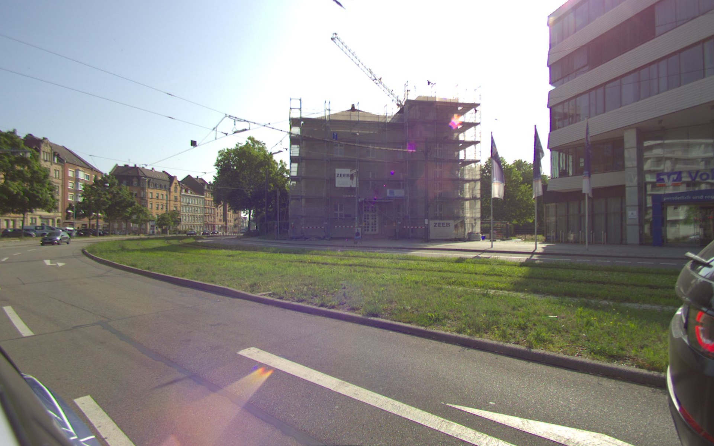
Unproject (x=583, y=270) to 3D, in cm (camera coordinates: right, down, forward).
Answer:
(754, 152, 1206)

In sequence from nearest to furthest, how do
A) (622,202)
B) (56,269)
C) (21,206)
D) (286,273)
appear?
(286,273) < (56,269) < (622,202) < (21,206)

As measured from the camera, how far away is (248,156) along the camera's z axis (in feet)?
206

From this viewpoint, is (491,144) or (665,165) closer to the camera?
(491,144)

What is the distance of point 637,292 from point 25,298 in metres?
12.8

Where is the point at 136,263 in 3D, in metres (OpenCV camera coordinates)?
(-9.06, 1.70, 15.65)

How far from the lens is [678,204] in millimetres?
26290

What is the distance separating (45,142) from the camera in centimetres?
7786

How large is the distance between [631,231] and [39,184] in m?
62.2

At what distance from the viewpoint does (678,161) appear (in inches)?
1037

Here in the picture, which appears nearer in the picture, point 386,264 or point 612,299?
point 612,299

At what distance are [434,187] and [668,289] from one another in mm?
33716

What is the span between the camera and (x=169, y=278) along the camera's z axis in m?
10.4

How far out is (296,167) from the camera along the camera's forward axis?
1509 inches

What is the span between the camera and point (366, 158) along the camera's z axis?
3959 centimetres

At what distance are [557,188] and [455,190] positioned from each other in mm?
10786

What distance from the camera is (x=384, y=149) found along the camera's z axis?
4163cm

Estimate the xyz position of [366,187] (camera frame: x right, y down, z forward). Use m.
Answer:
(1.61, -3.59, 39.46)

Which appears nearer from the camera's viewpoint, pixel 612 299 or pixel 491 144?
pixel 612 299

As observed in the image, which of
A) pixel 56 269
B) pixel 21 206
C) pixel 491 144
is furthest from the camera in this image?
pixel 21 206

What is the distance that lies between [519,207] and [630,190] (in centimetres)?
3569

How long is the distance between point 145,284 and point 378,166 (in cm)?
3343

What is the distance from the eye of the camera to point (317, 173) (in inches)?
1586
